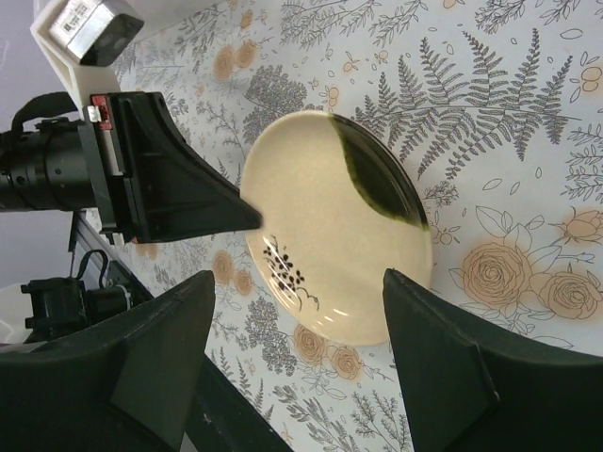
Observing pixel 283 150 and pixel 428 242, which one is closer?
pixel 428 242

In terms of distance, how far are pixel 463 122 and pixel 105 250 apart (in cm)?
64.7

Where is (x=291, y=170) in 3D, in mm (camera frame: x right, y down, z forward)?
(-7, -39, 246)

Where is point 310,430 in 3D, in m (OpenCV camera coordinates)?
(0.008, 0.184, 0.337)

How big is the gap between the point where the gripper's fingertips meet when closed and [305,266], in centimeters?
11.8

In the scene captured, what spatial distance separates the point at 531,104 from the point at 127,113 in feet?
0.81

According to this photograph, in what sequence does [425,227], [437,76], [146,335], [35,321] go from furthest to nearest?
[35,321] → [437,76] → [425,227] → [146,335]

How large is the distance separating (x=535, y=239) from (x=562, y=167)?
0.04 m

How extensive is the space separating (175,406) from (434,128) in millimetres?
237

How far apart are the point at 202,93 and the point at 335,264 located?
0.32m

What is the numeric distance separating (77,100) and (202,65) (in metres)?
0.28

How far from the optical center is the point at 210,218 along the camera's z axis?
267 mm

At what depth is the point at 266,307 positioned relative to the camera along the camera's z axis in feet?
1.24

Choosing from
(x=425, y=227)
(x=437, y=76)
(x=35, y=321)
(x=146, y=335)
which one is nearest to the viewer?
(x=146, y=335)

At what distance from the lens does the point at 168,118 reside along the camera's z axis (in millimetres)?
267

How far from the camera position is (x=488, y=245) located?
9.29 inches

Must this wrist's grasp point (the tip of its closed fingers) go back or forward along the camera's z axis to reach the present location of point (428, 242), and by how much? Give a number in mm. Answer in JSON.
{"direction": "forward", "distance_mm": 29}

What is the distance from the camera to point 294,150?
234mm

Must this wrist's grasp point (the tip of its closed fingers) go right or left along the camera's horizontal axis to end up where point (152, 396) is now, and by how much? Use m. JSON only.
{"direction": "left", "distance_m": 0.035}

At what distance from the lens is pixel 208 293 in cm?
14.0

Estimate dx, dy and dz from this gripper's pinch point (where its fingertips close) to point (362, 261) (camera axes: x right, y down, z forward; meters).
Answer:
(0.039, 0.000, 0.080)

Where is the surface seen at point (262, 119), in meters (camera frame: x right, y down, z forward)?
(-0.041, -0.115, 0.384)

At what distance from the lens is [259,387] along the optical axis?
1.257ft

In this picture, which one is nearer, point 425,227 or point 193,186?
point 425,227

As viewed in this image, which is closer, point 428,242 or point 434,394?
point 434,394

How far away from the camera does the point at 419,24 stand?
268 millimetres

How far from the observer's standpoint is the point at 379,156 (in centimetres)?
18.6
